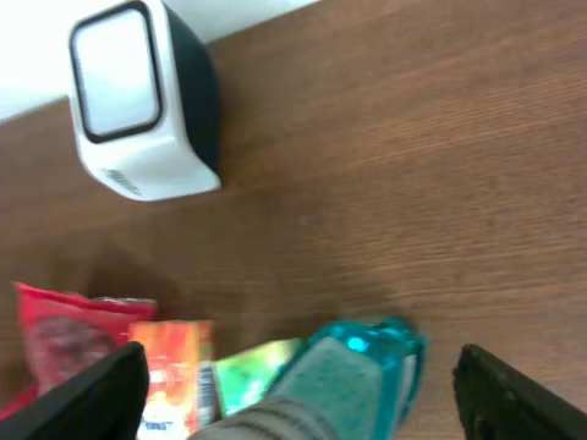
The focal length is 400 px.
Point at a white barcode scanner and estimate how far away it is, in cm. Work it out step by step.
Position in the image: (144, 95)
Edges: (70, 101), (218, 99)
Span in the image = √((218 − 70)² + (101 − 99)²) = 148 px
Real span ≈ 10.5 cm
Distance from the camera = focal length × real span ÷ span in the image = 400 × 10.5 ÷ 148 = 28.4 cm
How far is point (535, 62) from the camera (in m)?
0.244
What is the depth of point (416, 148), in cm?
25.9
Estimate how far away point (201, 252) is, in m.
0.300
